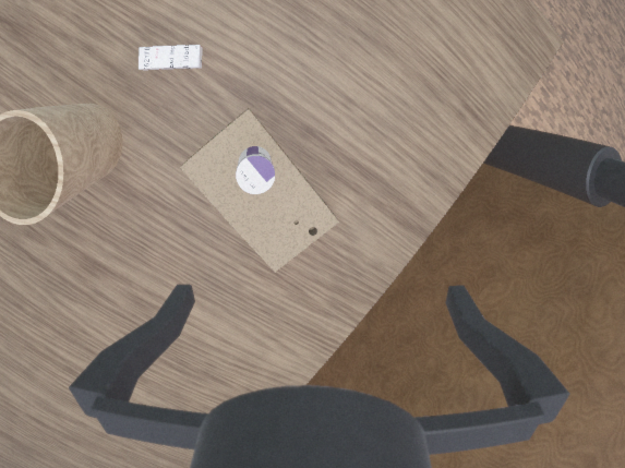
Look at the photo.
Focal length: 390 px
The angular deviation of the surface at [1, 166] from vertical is 0 degrees.
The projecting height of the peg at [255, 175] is 5.5 centimeters.
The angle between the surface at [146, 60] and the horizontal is 0 degrees.
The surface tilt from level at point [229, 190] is 0 degrees.
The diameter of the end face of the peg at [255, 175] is 2.9 centimeters.
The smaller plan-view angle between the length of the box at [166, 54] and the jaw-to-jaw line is 3 degrees.
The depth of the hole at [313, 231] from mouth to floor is 1.6 centimeters.
